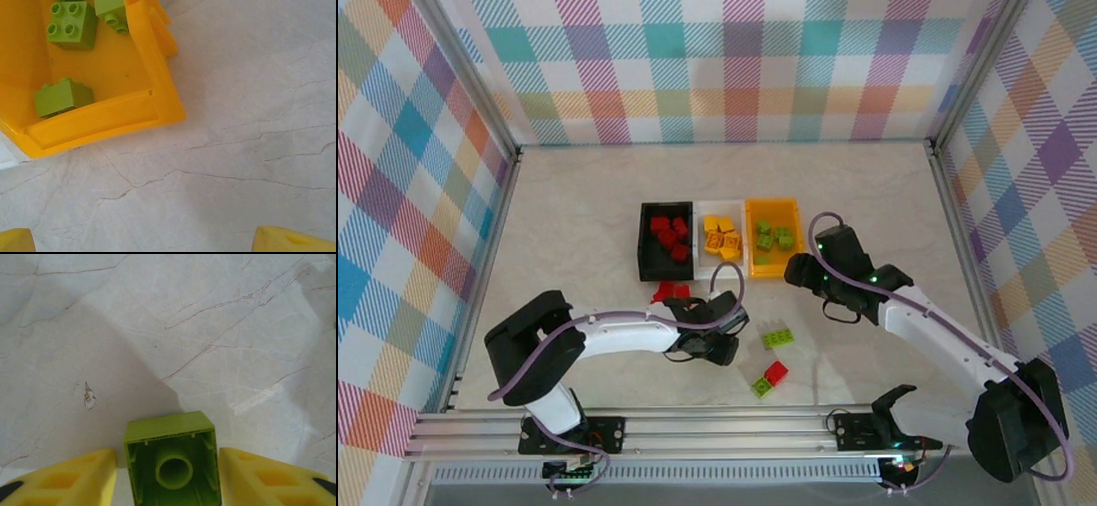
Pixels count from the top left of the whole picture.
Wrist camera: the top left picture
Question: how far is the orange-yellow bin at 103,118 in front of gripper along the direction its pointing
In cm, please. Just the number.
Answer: 10.4

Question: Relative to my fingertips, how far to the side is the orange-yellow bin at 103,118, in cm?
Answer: 2.4 to the left

